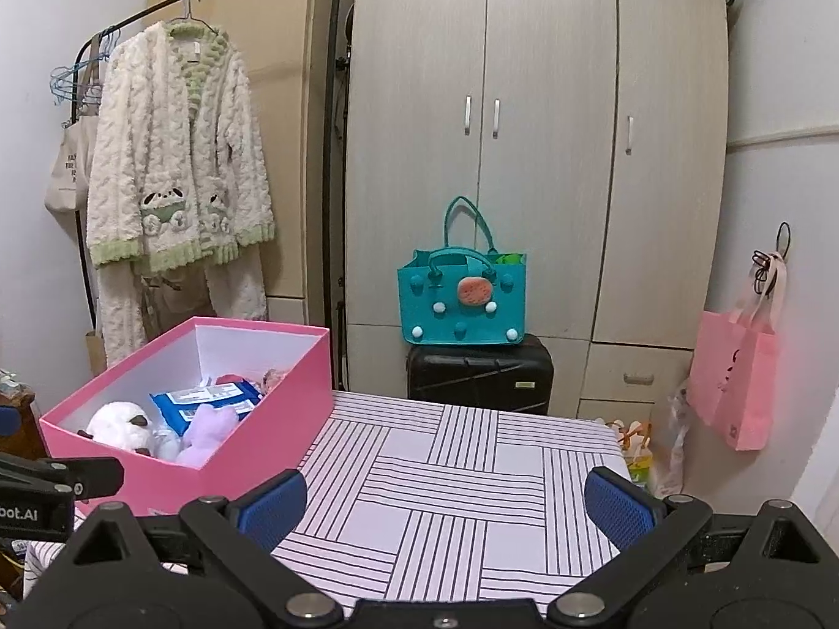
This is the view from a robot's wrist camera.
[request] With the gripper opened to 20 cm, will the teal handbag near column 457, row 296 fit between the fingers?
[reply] no
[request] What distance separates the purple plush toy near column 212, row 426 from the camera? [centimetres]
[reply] 39.4
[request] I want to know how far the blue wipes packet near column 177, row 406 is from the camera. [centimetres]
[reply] 42.5
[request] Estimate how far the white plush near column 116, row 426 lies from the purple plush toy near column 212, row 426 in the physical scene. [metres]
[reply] 0.098
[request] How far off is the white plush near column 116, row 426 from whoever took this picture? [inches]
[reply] 13.6
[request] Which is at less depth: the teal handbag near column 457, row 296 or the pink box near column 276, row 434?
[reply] pink box
